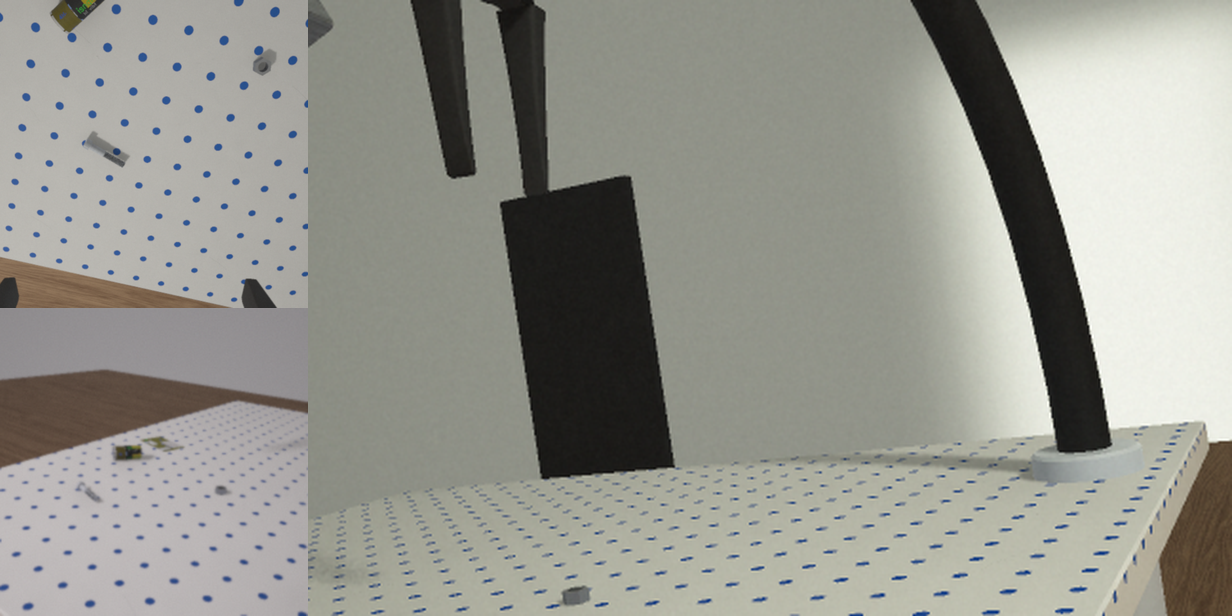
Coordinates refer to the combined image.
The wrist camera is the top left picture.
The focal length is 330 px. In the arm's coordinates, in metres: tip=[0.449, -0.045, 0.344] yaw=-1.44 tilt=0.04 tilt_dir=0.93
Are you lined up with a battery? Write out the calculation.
Battery: pixel (72, 12)
Spot straight below the gripper: (137, 104)
Offset right in the image ≈ -0.062 m
Offset up in the image ≈ 0.097 m
Image right, in the arm's axes = (cos(yaw), sin(yaw)) = (cos(-1.44), sin(-1.44)) = (0.130, -0.991)
Image up, in the arm's axes = (-sin(yaw), cos(yaw)) = (0.991, 0.130)
Move = offset right × image right + offset up × image up = -0.062 × (0.130, -0.991) + 0.097 × (0.991, 0.130) = (0.088, 0.074) m
New position = tip + move = (0.449, -0.045) + (0.088, 0.074) = (0.537, 0.029) m
Distance to move = √(0.088² + 0.074²) = 0.115 m
Lined up (within 0.02 m)? 0.115 ≥ 0.02, so no
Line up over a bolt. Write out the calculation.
Bolt: pixel (103, 153)
Spot straight below the gripper: (137, 104)
Offset right in the image ≈ -0.041 m
Offset up in the image ≈ -0.057 m
Image right, in the arm's axes = (cos(yaw), sin(yaw)) = (cos(-1.44), sin(-1.44)) = (0.130, -0.991)
Image up, in the arm's axes = (-sin(yaw), cos(yaw)) = (0.991, 0.130)
Move = offset right × image right + offset up × image up = -0.041 × (0.130, -0.991) + (-0.057) × (0.991, 0.130) = (-0.062, 0.033) m
New position = tip + move = (0.449, -0.045) + (-0.062, 0.033) = (0.387, -0.012) m
Distance to move = √((-0.062)² + 0.033²) = 0.070 m
Lined up to begin with (within 0.02 m)? 0.070 ≥ 0.02, so no
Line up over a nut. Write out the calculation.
Nut: pixel (266, 68)
Spot straight below the gripper: (137, 104)
Offset right in the image ≈ 0.136 m
Offset up in the image ≈ 0.043 m
Image right, in the arm's axes = (cos(yaw), sin(yaw)) = (cos(-1.44), sin(-1.44)) = (0.130, -0.991)
Image up, in the arm's axes = (-sin(yaw), cos(yaw)) = (0.991, 0.130)
Move = offset right × image right + offset up × image up = 0.136 × (0.130, -0.991) + 0.043 × (0.991, 0.130) = (0.060, -0.129) m
New position = tip + move = (0.449, -0.045) + (0.060, -0.129) = (0.509, -0.174) m
Distance to move = √(0.060² + (-0.129)²) = 0.142 m
Lined up to begin with (within 0.02 m)? 0.142 ≥ 0.02, so no
